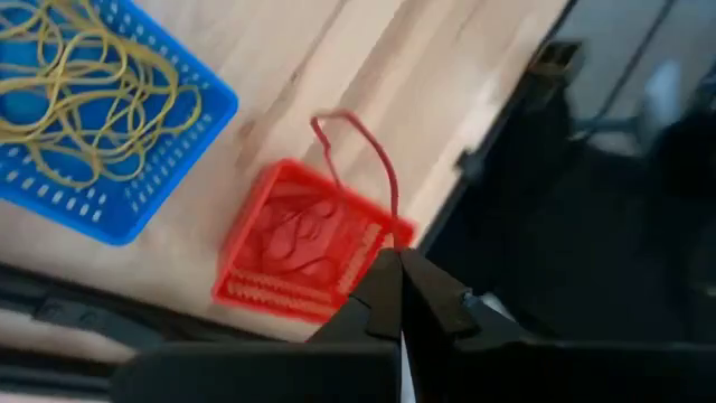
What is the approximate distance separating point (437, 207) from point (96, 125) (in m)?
0.337

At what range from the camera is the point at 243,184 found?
11.65 inches

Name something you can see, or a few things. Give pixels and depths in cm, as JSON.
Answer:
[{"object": "red basket", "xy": [302, 246], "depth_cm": 34.4}]

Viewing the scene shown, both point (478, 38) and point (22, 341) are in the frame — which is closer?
point (22, 341)

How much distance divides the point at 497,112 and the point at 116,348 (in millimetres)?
451

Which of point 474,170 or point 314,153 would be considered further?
point 474,170

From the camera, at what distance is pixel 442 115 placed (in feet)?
1.292

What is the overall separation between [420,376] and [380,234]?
27.9 cm

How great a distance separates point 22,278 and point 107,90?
0.129 meters

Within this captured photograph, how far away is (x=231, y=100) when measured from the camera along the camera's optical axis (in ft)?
0.715

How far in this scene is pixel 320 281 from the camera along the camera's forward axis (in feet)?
1.196

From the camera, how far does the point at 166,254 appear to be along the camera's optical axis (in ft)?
0.918

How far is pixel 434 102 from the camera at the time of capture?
0.382 meters

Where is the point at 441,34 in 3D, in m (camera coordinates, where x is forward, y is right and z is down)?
(0.360, 0.080, -0.170)

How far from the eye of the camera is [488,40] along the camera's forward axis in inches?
15.65

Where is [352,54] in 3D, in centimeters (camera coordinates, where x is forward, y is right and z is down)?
(31.3, -0.7, -13.1)

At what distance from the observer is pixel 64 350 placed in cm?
25.8
